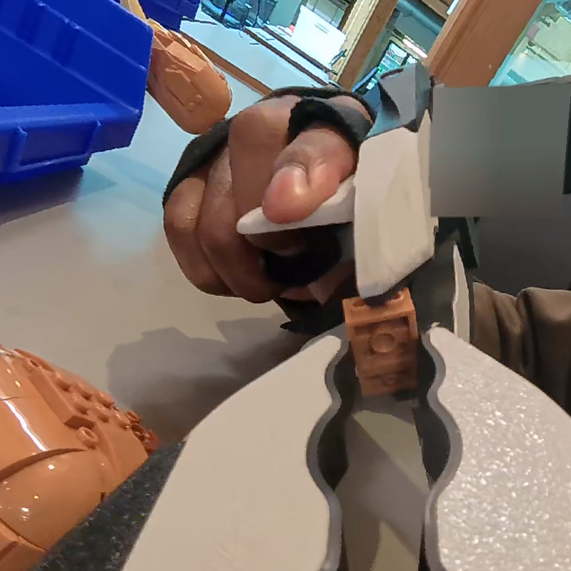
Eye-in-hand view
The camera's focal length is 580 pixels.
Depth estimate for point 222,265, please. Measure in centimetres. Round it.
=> ~23 cm
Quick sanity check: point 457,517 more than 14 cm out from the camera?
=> no
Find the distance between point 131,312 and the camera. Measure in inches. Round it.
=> ~12 in
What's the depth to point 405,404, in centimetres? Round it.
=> ~37 cm
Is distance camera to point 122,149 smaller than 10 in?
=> no
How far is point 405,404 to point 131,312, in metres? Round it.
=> ~0.18 m
